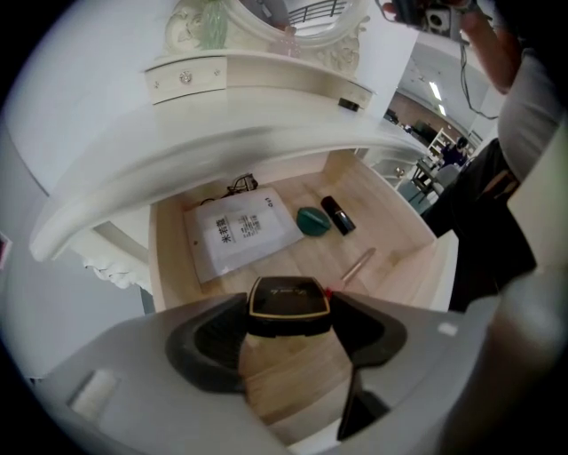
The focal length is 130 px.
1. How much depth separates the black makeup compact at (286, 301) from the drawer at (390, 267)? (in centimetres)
The drawer at (390, 267) sits 9.9 cm further back.
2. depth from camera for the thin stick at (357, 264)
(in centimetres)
The thin stick at (357, 264) sits about 19.5 cm away.
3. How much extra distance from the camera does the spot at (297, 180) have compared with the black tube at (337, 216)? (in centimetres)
4.9 cm more distance.
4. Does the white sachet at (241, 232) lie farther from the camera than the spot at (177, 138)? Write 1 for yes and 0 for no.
1
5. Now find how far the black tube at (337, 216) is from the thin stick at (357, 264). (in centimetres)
Around 8.7 cm.
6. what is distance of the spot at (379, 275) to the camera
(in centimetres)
Looks like 19.1 cm.
